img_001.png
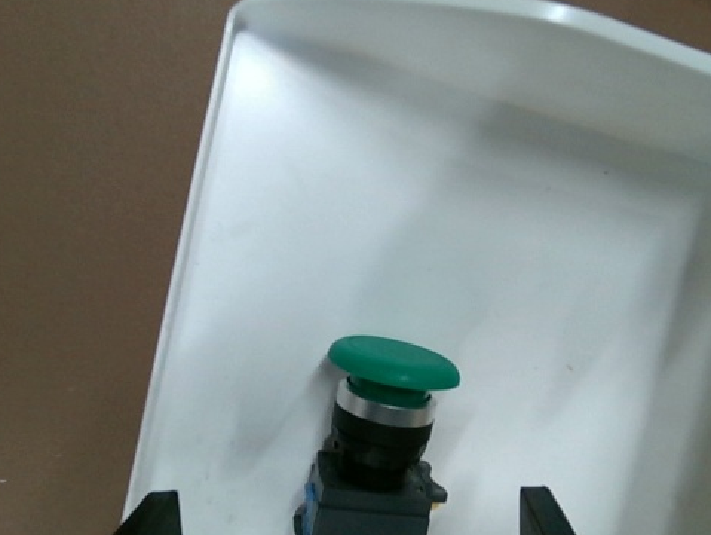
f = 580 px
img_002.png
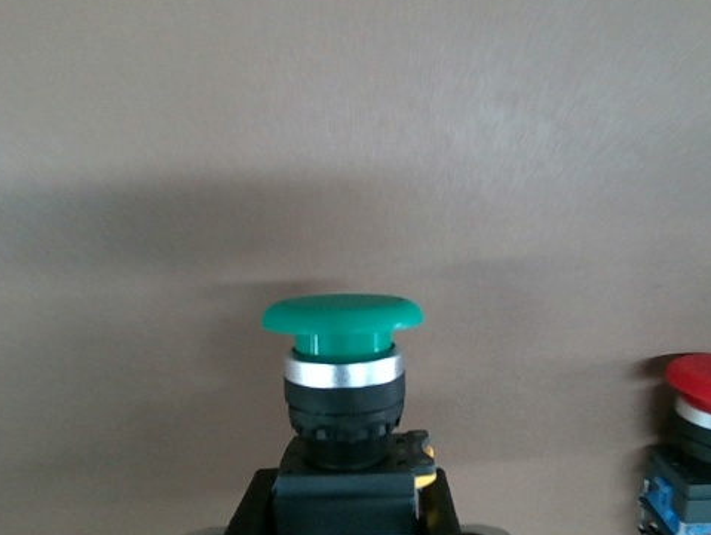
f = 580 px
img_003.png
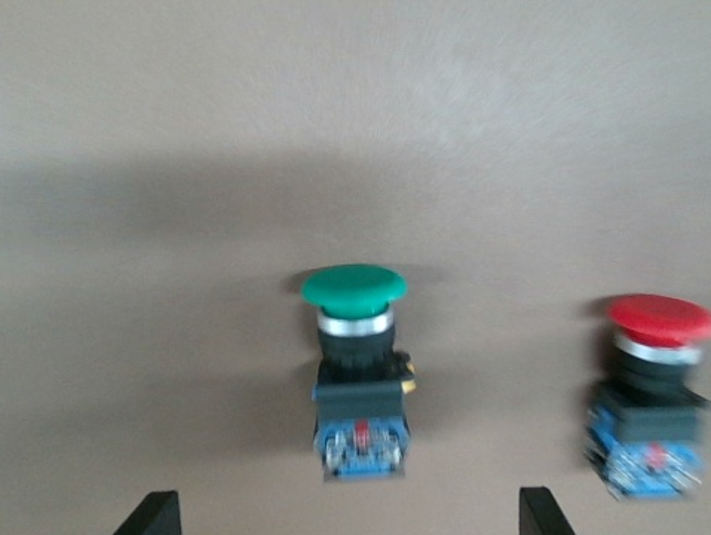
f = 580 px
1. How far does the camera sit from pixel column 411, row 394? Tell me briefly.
239 millimetres or so.
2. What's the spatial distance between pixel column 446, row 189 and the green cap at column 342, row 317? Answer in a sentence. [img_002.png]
My estimate is 83 millimetres.
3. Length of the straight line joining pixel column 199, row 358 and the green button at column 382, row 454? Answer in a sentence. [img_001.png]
My estimate is 62 millimetres.
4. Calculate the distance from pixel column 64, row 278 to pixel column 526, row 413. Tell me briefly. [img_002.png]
Looks like 173 millimetres.
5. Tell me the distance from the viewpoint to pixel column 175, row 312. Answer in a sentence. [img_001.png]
I'd estimate 173 millimetres.
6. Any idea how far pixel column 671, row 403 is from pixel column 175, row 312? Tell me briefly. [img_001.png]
About 175 millimetres, straight-line.
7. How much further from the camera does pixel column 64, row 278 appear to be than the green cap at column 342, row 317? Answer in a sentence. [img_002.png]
The gap is 69 millimetres.
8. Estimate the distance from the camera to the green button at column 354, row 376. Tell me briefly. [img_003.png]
Looks like 213 millimetres.
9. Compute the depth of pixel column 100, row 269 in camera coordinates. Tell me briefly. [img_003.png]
Around 227 millimetres.
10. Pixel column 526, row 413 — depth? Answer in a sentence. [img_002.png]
That's 212 millimetres.
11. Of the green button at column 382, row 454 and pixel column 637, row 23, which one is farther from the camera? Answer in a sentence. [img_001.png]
Pixel column 637, row 23 lies farther out.
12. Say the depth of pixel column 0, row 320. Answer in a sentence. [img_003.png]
It's roughly 231 millimetres from the lens.
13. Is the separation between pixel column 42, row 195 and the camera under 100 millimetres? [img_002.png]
No
